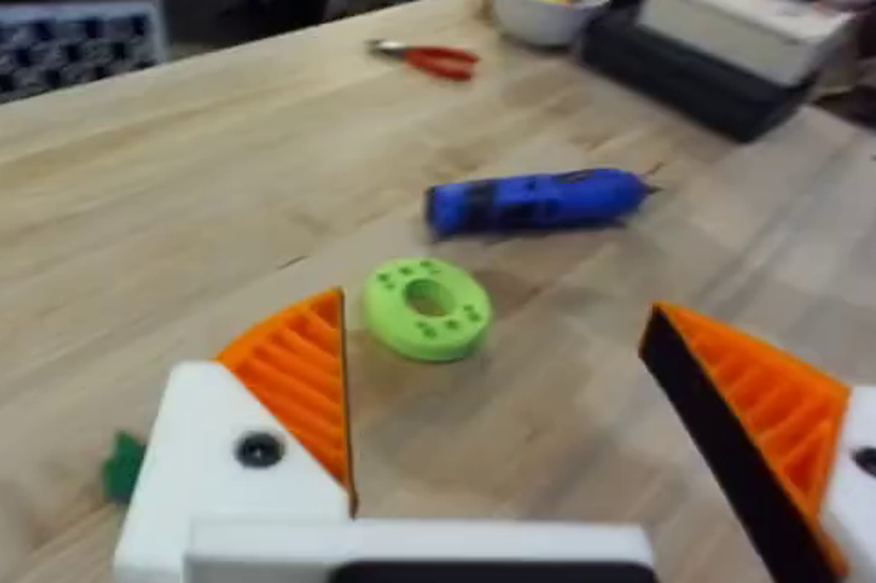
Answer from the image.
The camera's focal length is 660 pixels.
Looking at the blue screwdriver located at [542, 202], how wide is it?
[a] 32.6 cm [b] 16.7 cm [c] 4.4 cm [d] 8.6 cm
[c]
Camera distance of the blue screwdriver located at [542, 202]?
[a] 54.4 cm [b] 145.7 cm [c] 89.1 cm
[a]
